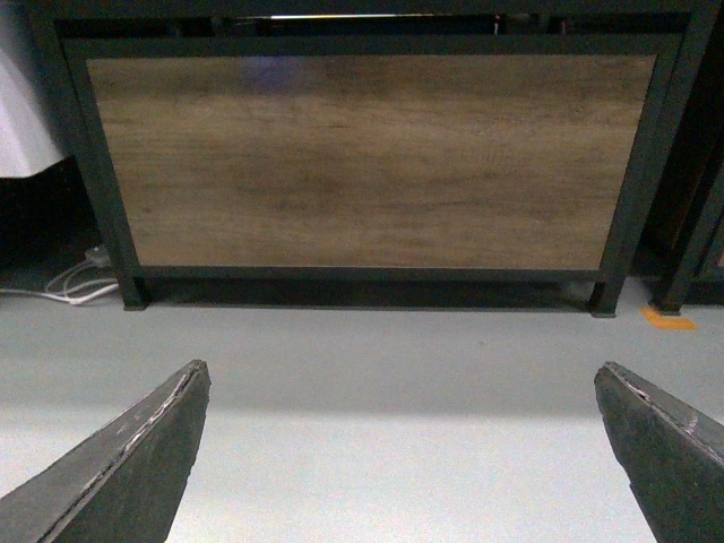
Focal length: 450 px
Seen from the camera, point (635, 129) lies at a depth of 0.792m.
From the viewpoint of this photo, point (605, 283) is 0.963m away.
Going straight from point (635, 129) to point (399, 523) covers 0.759m.
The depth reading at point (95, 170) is 0.871m.
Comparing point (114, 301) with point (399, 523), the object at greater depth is point (114, 301).
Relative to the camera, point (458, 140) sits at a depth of 0.814m.
